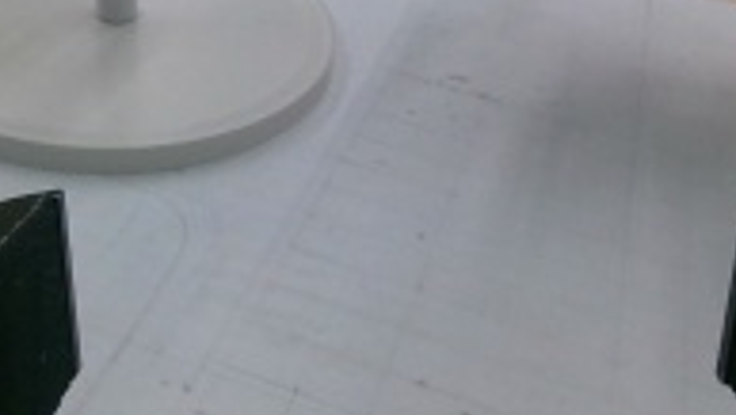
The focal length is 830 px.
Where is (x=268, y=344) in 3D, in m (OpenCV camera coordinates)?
(-0.033, 0.045, 0.269)

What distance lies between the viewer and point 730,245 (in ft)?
1.143

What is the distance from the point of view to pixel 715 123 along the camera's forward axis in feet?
1.379

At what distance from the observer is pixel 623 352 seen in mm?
293

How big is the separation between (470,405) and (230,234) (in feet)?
0.347

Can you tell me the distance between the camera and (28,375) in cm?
8.6

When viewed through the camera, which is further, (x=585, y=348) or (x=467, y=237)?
(x=467, y=237)

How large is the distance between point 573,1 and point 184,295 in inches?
12.82

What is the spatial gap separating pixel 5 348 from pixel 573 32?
1.419ft

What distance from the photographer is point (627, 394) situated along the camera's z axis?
0.917 feet

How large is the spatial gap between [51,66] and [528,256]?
21.2 cm

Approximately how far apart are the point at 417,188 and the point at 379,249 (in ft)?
0.138

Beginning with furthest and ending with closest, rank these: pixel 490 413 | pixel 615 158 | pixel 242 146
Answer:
pixel 615 158 > pixel 242 146 > pixel 490 413

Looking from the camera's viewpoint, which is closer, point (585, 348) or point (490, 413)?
point (490, 413)

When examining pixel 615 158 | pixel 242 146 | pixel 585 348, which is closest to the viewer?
pixel 585 348

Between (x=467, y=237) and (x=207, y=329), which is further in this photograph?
(x=467, y=237)

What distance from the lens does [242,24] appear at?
1.291 feet

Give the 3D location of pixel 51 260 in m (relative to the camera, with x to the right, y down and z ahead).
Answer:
(-0.036, 0.006, 0.093)

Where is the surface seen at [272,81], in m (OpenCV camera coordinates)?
(-0.042, -0.055, 0.361)

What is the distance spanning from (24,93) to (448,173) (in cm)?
17.7

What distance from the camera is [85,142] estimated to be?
31.0cm

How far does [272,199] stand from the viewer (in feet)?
1.055

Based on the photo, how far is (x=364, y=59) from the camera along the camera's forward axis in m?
0.411
